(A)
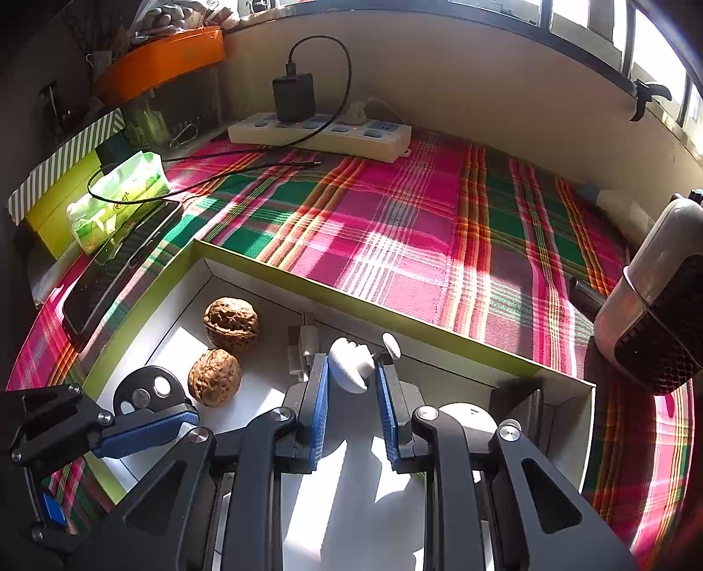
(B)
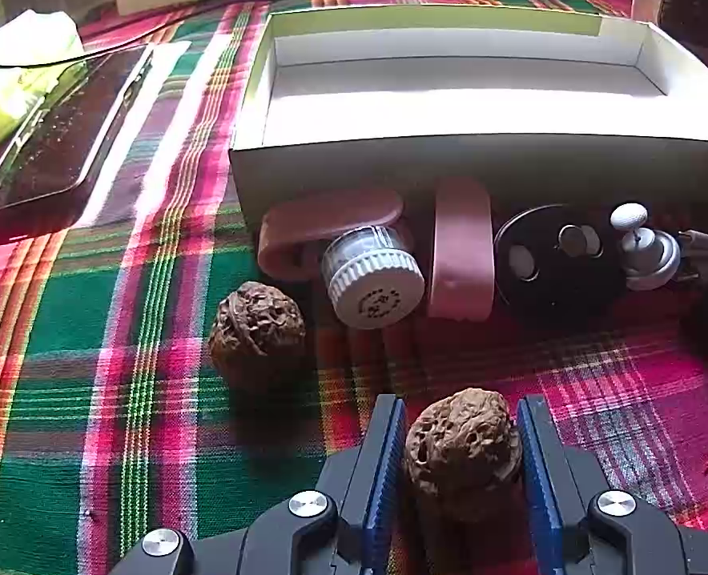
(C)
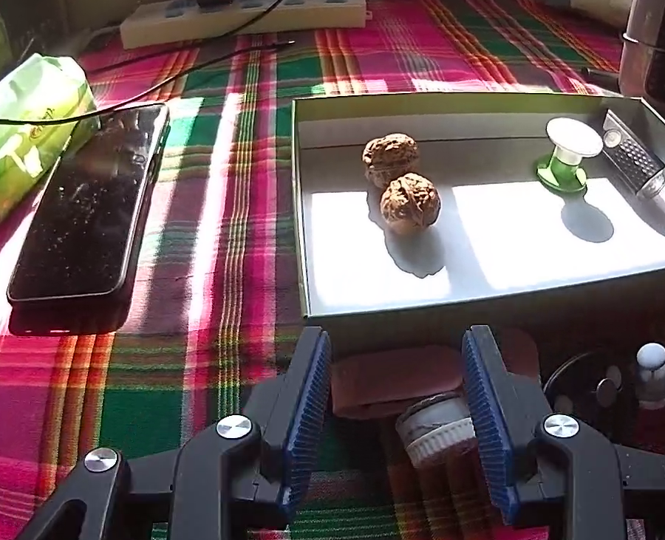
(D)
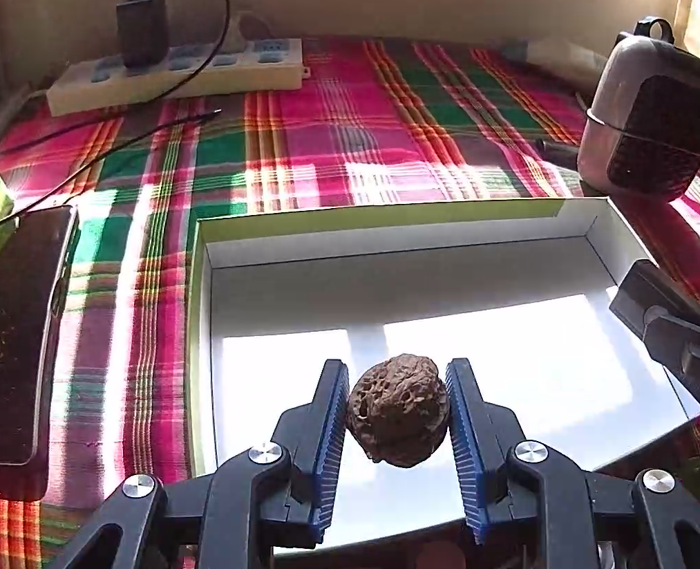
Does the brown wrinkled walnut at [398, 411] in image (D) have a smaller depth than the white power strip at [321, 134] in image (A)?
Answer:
yes
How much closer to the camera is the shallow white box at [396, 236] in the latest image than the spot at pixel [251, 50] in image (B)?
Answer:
7 cm
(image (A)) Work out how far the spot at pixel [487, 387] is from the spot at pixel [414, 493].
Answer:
roughly 6 cm
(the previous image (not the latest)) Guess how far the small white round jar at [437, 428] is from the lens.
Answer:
roughly 14 cm
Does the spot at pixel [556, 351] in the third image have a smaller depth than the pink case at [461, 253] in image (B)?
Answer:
no
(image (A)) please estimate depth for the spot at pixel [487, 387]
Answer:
roughly 12 cm
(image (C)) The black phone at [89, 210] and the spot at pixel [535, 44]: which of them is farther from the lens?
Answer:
the spot at pixel [535, 44]
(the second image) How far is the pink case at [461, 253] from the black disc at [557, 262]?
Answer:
roughly 3 cm
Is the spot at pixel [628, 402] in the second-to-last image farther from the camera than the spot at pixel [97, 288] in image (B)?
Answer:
no
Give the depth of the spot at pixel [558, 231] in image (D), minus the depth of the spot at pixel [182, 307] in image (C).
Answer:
4 cm
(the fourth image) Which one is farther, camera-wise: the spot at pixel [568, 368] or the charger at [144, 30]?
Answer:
the charger at [144, 30]
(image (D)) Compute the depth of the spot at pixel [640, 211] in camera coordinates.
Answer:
roughly 29 cm
